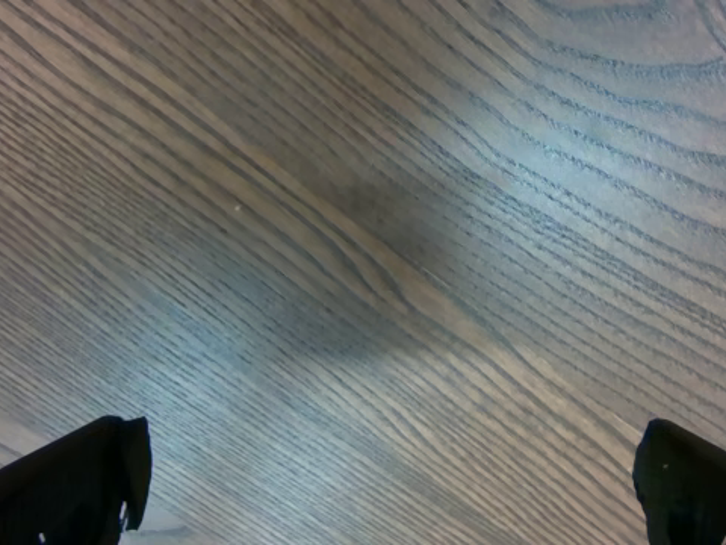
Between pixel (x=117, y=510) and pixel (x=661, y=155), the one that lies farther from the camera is pixel (x=661, y=155).
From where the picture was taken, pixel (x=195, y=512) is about 22.6 cm away.
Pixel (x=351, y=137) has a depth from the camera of 17.6 cm.
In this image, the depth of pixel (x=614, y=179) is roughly 17.6 cm.
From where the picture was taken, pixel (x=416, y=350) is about 19.8 cm away.
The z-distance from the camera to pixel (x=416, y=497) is 21.8 cm.
